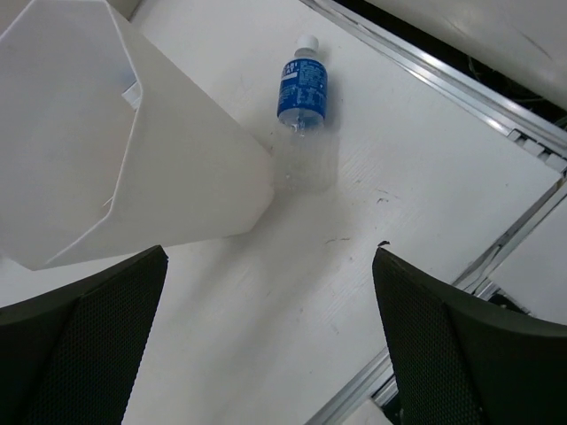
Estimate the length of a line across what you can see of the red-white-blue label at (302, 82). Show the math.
True size ~ 6.4 cm
Edges: (301, 107), (304, 58)
Size in the image = sqrt((304 - 301)**2 + (107 - 58)**2) = 49 px
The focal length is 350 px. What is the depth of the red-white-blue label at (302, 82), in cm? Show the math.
Distance = focal length * true size / size in the image = 350 * 6.4 / 49 = 45.7 cm
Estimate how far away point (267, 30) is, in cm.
52.5
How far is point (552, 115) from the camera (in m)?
0.408
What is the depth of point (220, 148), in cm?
33.5
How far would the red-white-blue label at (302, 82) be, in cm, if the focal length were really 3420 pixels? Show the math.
Distance = focal length * true size / size in the image = 3420 * 6.4 / 49 = 446.7 cm
